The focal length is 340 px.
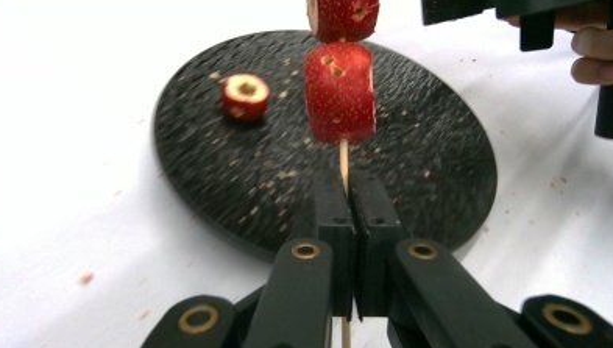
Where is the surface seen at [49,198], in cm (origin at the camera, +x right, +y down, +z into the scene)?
(-13.2, 1.3, 17.3)

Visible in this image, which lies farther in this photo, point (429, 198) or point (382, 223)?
point (429, 198)

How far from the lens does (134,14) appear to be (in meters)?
0.297

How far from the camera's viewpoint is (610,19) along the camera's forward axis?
176 millimetres

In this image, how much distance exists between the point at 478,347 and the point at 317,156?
166mm

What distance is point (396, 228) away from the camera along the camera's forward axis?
0.076 metres

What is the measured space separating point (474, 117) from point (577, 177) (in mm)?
92

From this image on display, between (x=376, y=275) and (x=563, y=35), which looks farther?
(x=563, y=35)

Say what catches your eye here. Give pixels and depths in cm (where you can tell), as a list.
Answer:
- pale core (245, 97): 20.4 cm
- round black textured plate (414, 170): 20.8 cm
- thin wooden skewer (342, 158)

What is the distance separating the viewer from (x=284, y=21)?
329 mm

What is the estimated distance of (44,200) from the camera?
173 millimetres

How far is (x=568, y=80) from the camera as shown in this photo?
33.7 centimetres

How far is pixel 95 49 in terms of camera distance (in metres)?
0.258

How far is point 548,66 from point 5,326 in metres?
0.465

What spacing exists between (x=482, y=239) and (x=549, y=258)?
0.132ft

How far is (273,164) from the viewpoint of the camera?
19.6cm

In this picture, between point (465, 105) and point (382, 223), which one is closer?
point (382, 223)

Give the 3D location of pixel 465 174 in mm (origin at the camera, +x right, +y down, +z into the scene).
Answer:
(96, 0, 204)
